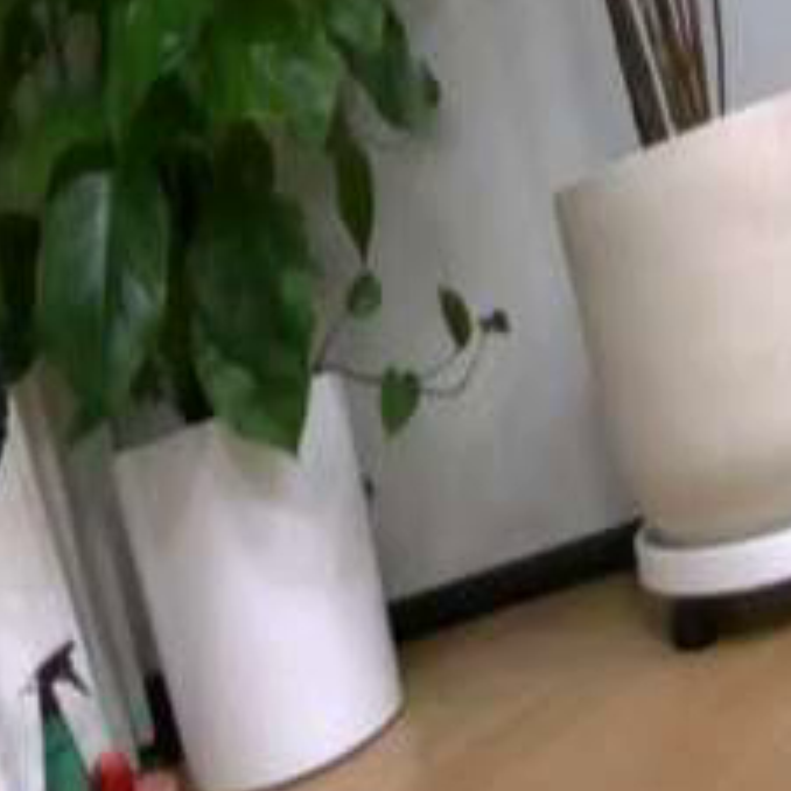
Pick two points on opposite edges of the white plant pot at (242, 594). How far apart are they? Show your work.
Physical size ≈ 34.4 cm
Edge pixels: (151, 617), (375, 561)
Size in the image = √((375 - 151)² + (617 - 561)²) = 231 px
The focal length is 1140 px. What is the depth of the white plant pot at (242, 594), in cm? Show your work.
Distance from the camera = focal length · physical size / size in the image = 1140 · 34.4 / 231 = 169.8 cm
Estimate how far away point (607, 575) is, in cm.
204.1
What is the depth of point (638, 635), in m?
1.71
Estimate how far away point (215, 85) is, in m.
1.46
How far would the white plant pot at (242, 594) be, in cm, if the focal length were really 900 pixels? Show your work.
Distance from the camera = focal length · physical size / size in the image = 900 · 34.4 / 231 = 134.0 cm
